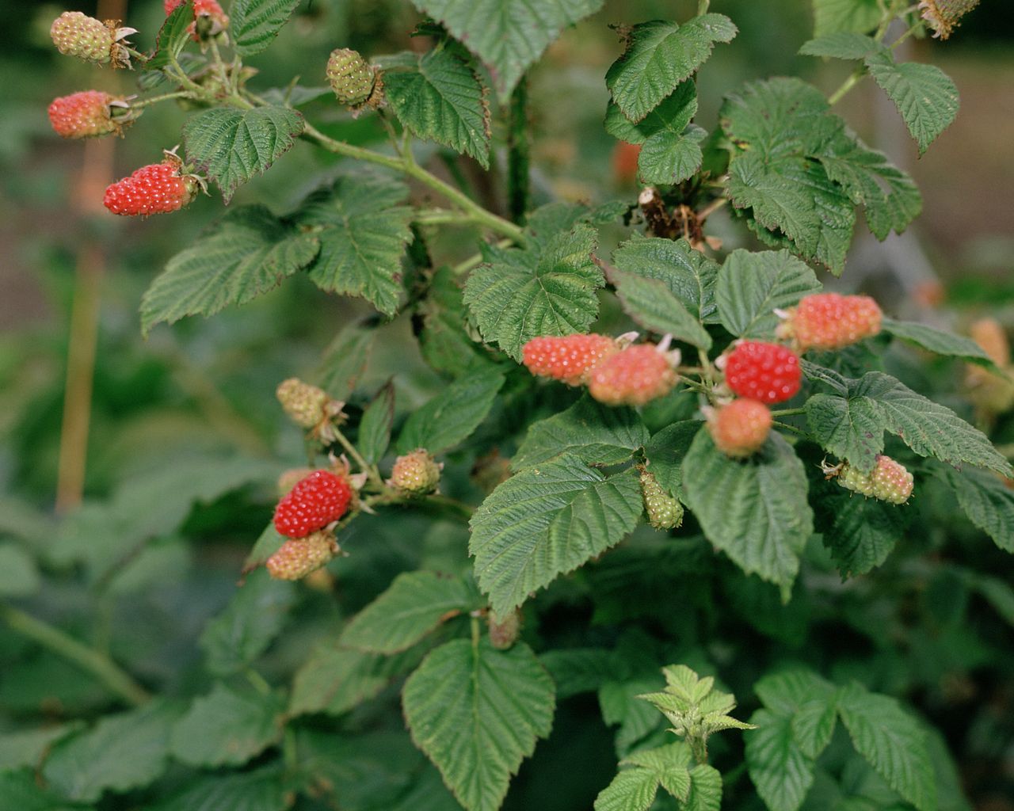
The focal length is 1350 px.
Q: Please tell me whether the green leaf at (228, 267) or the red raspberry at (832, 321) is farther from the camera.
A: The green leaf.
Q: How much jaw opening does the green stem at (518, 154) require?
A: 0.3 in.
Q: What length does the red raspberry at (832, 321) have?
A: 1.1 in.
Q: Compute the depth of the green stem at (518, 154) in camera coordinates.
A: 19.7 in.
